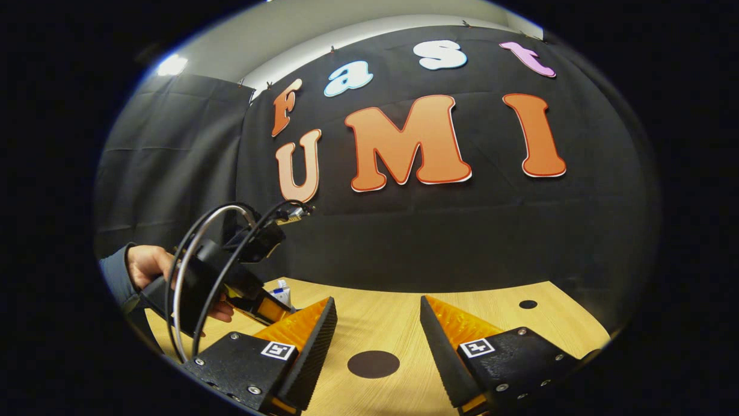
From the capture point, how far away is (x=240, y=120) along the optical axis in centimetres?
90.8

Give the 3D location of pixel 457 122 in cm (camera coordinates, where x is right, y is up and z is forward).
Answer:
(24.1, 27.4, 44.8)

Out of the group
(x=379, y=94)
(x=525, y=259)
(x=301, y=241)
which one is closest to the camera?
(x=525, y=259)

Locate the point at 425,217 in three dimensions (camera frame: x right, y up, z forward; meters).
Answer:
(0.155, -0.028, 0.517)

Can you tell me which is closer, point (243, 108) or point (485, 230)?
point (485, 230)

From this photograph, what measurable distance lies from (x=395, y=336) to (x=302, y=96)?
1.092m

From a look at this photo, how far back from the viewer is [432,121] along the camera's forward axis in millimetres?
480

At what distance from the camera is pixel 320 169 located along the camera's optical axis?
0.685 meters

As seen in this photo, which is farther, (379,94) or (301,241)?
(301,241)

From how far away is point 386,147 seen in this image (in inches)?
21.67

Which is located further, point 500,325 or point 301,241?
point 301,241

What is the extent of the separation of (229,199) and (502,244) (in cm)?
120.7

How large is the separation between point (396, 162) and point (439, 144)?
139 millimetres

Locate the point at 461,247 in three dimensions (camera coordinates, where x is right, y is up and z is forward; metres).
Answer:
(0.252, -0.119, 0.474)

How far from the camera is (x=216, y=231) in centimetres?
75.0

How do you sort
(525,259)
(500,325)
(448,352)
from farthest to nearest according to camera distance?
(525,259)
(500,325)
(448,352)

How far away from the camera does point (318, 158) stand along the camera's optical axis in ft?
2.265

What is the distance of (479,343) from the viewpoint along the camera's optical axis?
0.185 ft

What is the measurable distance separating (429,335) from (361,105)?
0.718 meters

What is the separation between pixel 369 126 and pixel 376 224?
1.187 ft

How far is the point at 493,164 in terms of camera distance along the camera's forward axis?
0.413 m

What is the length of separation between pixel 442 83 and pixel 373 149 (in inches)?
13.84

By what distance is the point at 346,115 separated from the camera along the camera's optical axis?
2.051 ft
